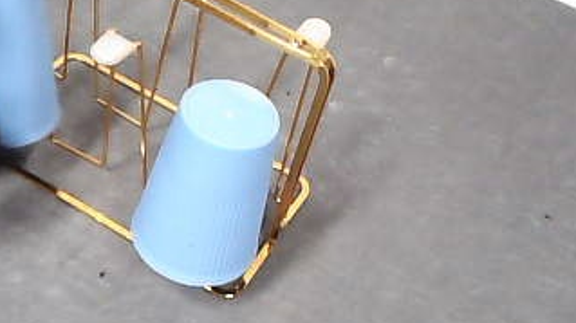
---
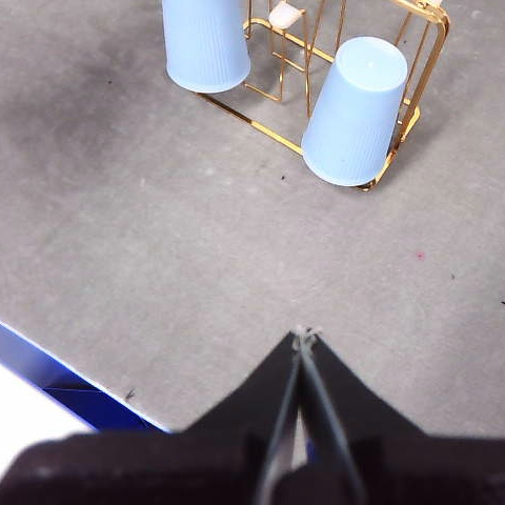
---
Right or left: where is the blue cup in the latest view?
right
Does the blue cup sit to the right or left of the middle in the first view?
left
